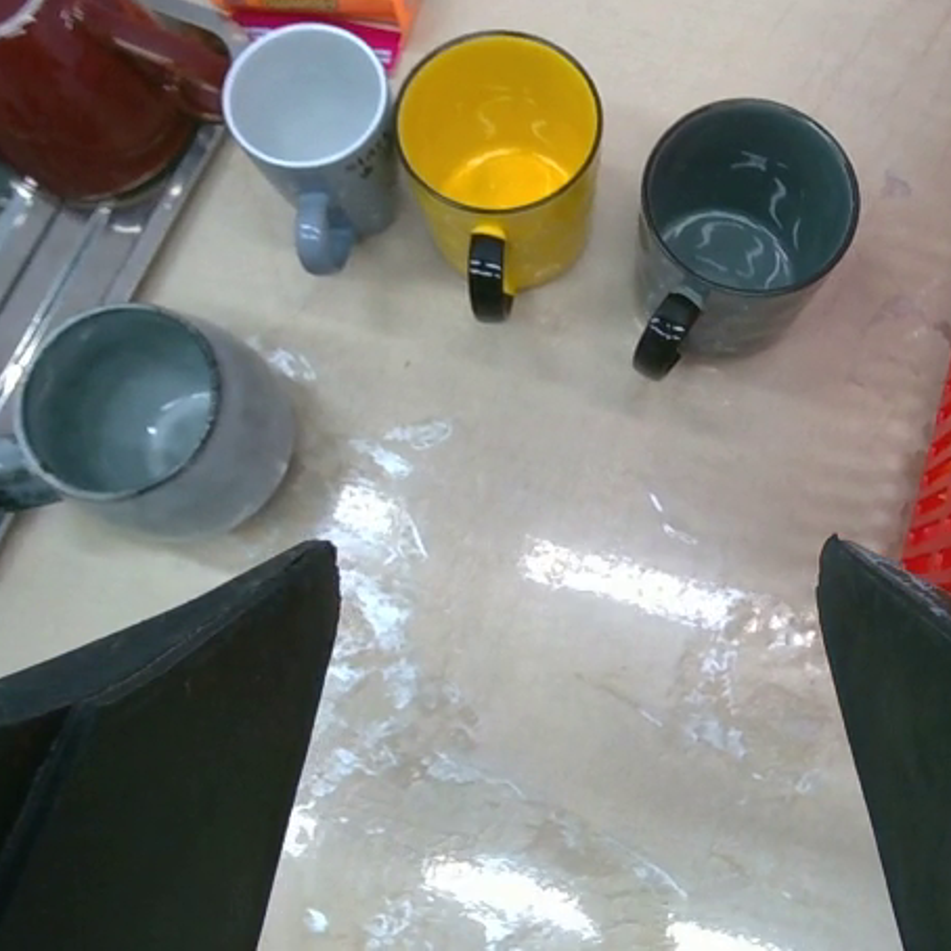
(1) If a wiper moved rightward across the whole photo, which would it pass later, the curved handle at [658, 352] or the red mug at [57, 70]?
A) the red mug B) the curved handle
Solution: B
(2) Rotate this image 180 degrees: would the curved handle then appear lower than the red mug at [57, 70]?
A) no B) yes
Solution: A
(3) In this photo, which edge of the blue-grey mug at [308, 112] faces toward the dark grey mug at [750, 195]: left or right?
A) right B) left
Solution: A
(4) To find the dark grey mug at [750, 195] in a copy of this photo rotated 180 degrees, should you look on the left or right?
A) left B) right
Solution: A
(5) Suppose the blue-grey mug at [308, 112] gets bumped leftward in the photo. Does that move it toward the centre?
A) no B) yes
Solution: A
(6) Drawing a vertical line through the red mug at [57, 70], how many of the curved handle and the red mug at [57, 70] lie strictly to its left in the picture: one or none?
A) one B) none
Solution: B
